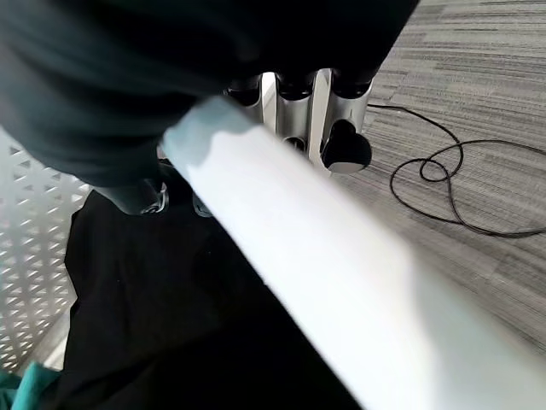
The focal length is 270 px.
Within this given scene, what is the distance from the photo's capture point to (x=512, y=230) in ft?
1.719

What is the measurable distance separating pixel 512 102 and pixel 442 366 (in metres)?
0.828

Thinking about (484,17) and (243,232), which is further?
(484,17)

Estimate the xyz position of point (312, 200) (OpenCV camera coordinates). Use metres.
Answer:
(0.013, -0.004, 0.064)

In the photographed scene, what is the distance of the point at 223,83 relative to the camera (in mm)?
67

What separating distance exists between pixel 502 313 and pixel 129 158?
26.23 inches

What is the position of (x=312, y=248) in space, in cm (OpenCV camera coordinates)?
(1.2, 0.7, 6.2)

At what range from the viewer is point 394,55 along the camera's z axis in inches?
33.10

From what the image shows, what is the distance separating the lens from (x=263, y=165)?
0.068 meters

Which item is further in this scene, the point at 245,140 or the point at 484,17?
the point at 484,17

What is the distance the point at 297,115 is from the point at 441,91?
81.3 cm

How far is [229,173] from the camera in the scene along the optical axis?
7.1cm

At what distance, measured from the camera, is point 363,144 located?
0.112 m

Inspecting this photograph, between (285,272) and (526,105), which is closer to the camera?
(285,272)

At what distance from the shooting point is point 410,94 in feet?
2.511

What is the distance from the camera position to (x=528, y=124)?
571 millimetres

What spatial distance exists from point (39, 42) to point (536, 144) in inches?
31.46

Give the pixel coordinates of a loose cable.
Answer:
(450, 187)
